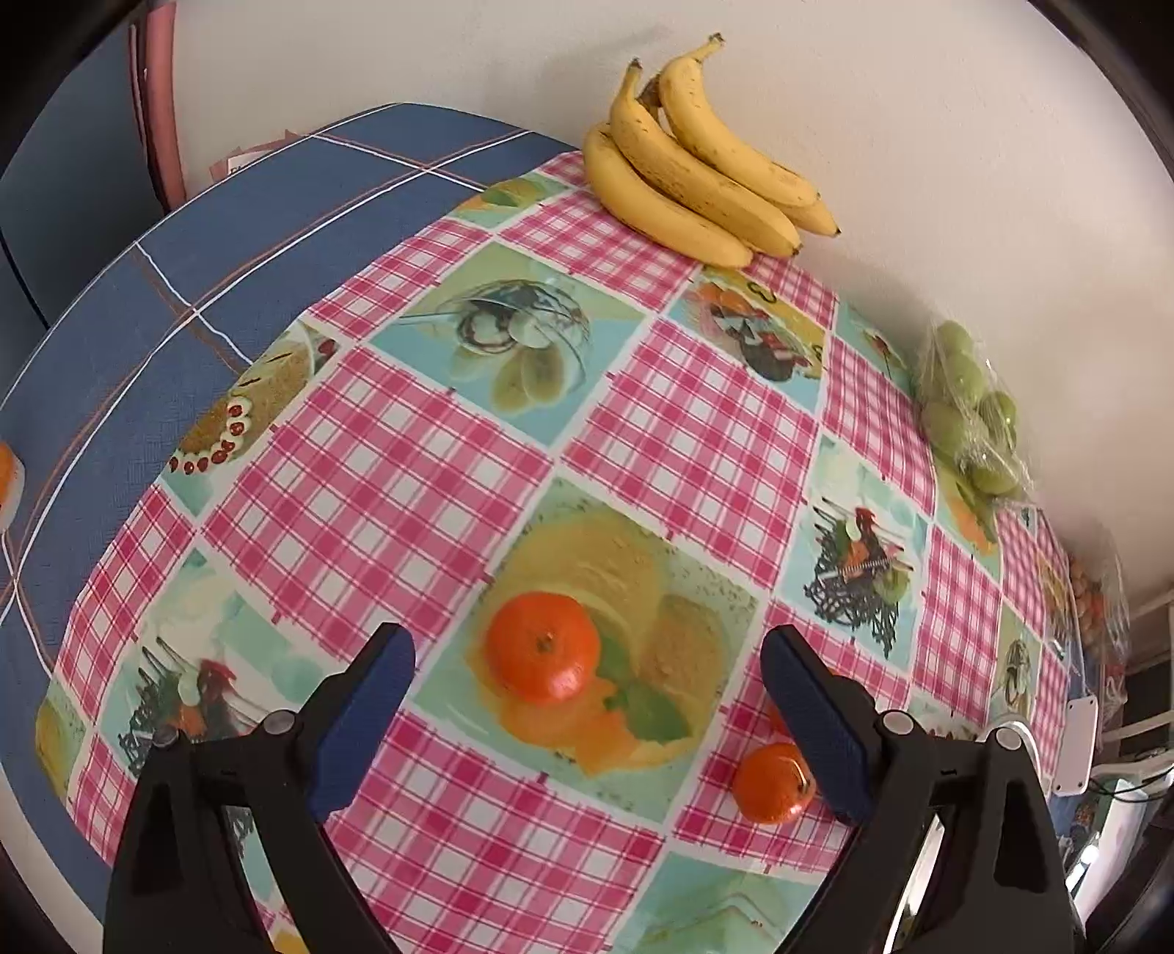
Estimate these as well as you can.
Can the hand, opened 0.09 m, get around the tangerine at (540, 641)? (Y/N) Y.
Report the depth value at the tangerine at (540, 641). Roughly 142 mm from the viewpoint.
